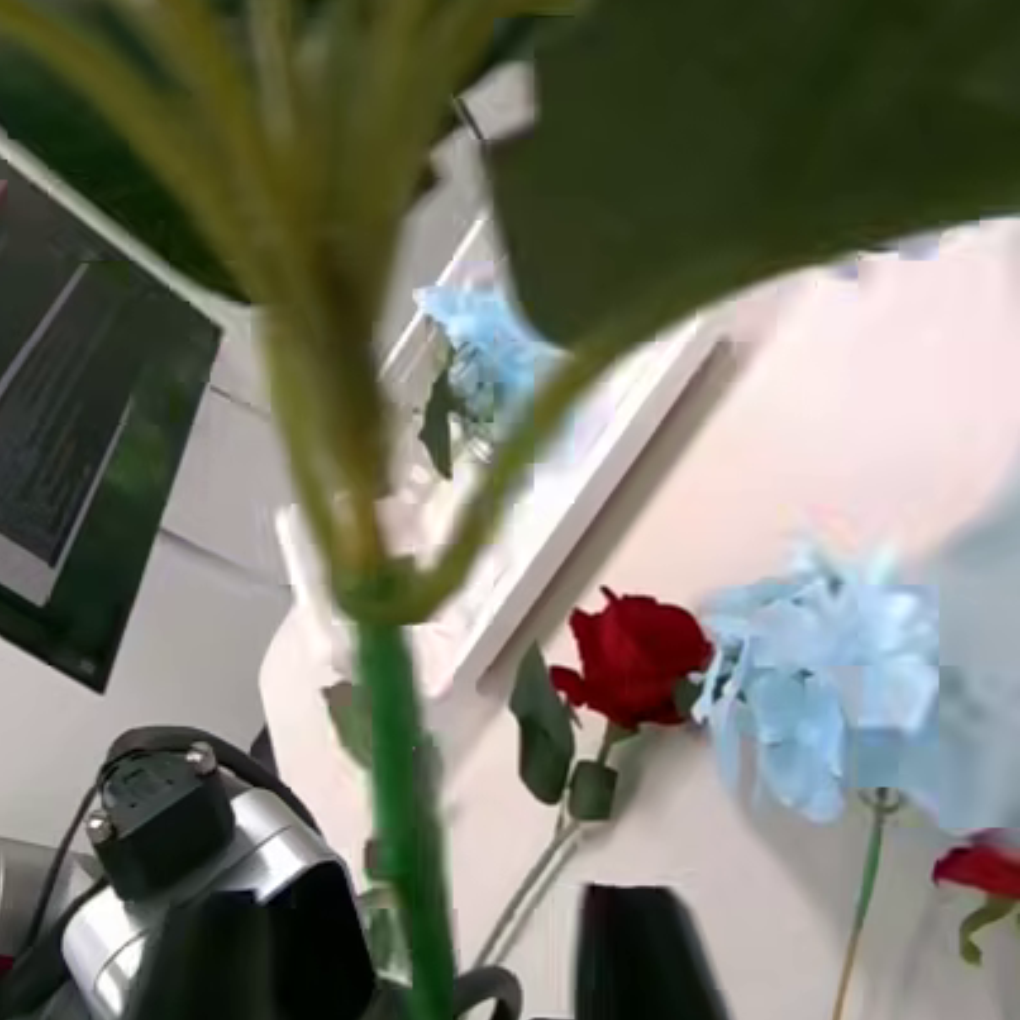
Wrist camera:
- What's the actual width across the serrated leaf located at [590, 790] in inches?
- The serrated leaf located at [590, 790] has a width of 1.0 inches.
- Tell me the distance between the camera and the red flower located at [628, 661]. Use inches.
- The distance from the camera to the red flower located at [628, 661] is 20.3 inches.
